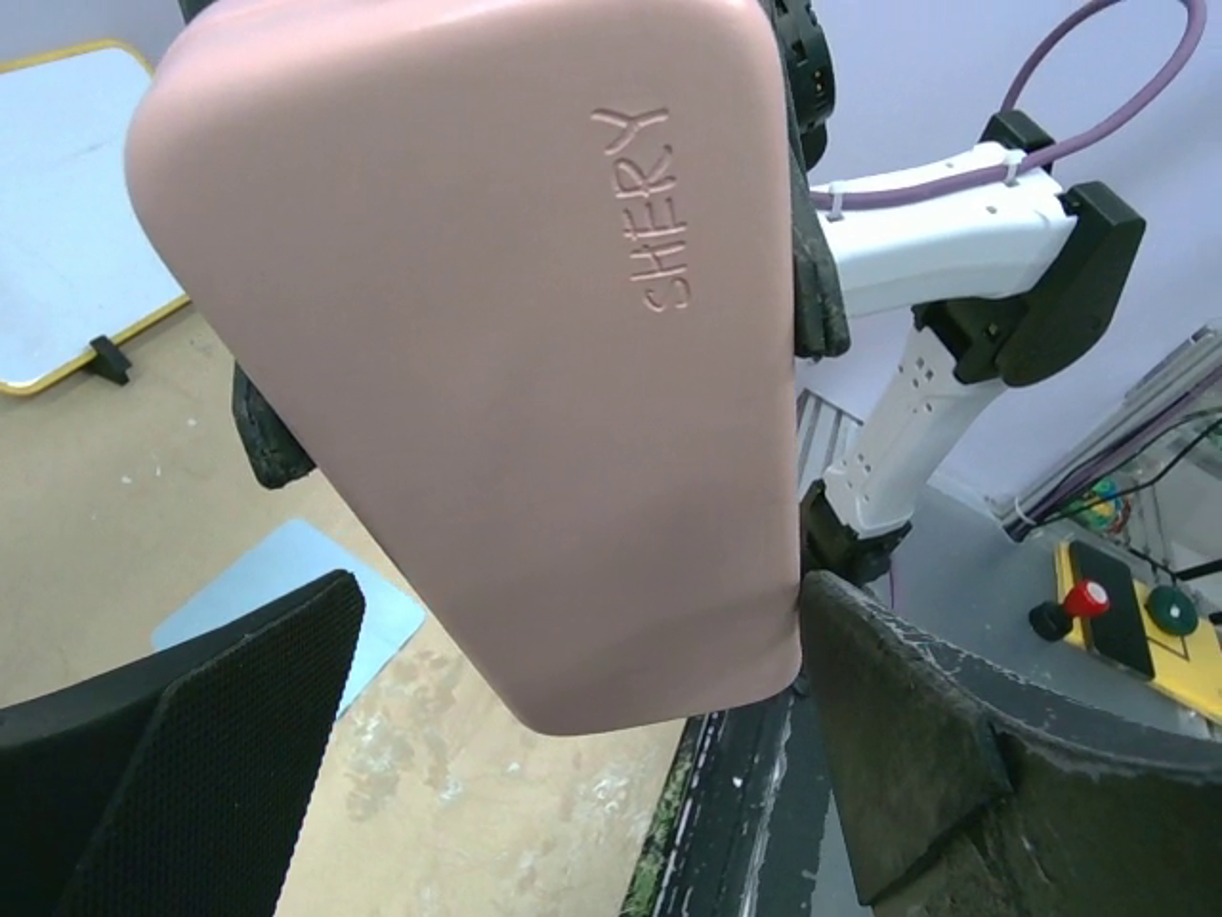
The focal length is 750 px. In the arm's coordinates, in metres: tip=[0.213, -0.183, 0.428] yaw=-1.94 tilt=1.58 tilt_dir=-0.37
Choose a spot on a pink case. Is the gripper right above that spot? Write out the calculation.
Pink case: pixel (482, 230)
Where the gripper would land: (579, 589)
Error right in the picture: about -0.035 m
Error up in the picture: about -0.010 m (measured in the arm's xy plane; from this camera angle, the point appears above the landing spot)
Picture right, in the arm's axes = (cos(yaw), sin(yaw)) = (cos(-1.94), sin(-1.94)) = (-0.361, -0.933)
Picture up, in the arm's axes = (-sin(yaw), cos(yaw)) = (0.933, -0.361)
Move = error right * picture right + error up * picture up = -0.035 * (-0.361, -0.933) + (-0.010) * (0.933, -0.361) = (0.003, 0.036) m
New position = tip + move = (0.213, -0.183) + (0.003, 0.036) = (0.216, -0.147) m
Length of the move = sqrt(0.003^2 + 0.036^2) = 0.036 m
Lined up (within 0.02 m)? 0.036 >= 0.02, so no
